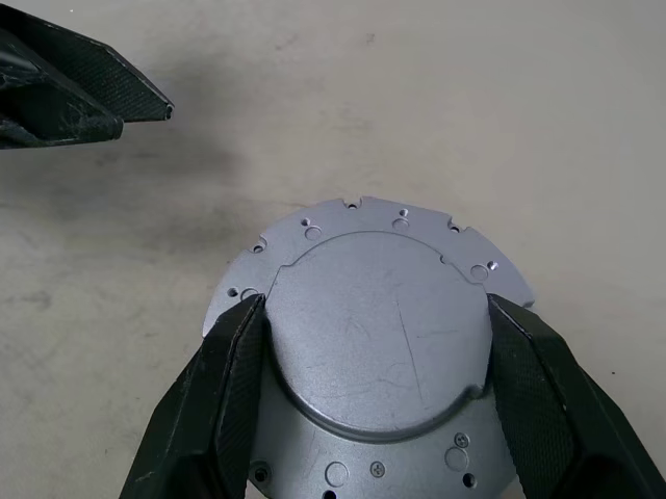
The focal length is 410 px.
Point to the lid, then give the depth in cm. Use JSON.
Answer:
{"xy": [375, 343], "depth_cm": 9.2}

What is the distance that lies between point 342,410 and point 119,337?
8.6 cm

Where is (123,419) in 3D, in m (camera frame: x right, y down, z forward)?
(-0.060, 0.050, 0.119)

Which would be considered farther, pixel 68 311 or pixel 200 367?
pixel 68 311

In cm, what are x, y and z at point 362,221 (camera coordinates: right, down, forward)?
(1.0, -0.7, 11.2)

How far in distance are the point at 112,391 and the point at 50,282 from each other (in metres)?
0.050

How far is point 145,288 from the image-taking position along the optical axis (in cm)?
14.2

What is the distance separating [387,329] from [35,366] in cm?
11.2

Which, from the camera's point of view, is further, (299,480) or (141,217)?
(141,217)

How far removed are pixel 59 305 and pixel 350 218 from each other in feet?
0.343

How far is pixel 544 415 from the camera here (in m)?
0.070

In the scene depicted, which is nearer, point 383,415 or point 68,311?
point 383,415

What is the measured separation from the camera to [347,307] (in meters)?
0.097

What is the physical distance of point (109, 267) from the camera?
5.76 inches

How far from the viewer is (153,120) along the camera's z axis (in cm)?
13.3

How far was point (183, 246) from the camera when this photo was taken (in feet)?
0.496

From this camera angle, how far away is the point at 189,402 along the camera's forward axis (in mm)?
67

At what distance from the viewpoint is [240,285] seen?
105 millimetres
